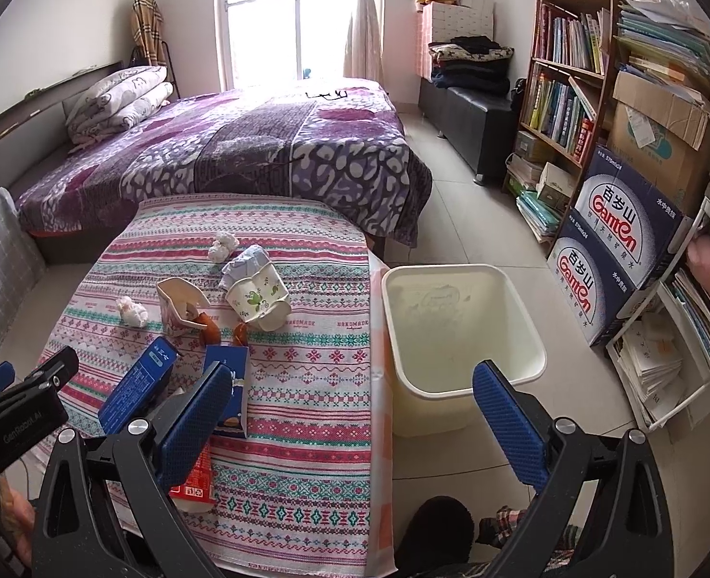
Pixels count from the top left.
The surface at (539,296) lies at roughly seventy-eight centimetres from the camera.
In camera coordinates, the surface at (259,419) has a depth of twenty-nine centimetres.
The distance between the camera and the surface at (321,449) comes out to twenty-eight centimetres.
